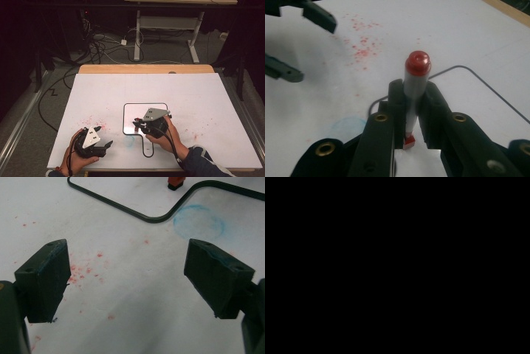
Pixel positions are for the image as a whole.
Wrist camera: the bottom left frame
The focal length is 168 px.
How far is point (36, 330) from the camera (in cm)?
12.8
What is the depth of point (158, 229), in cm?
16.2
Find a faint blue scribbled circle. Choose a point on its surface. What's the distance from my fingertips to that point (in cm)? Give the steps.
Where the fingertips would meet: pixel (126, 253), depth: about 10.8 cm
Faint blue scribbled circle: pixel (198, 222), depth: about 15.9 cm
Ahead = object depth - fingertip depth = 15.9 - 10.8 = 5.1 cm
Right of the fingertips: about 7.1 cm
Down from the fingertips: about -3.2 cm
Total distance = sqrt(ahead^2 + right^2 + down^2) = sqrt(5.1^2 + 7.1^2 + (-3.2)^2) = 9.3 cm
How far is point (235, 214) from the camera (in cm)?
15.7
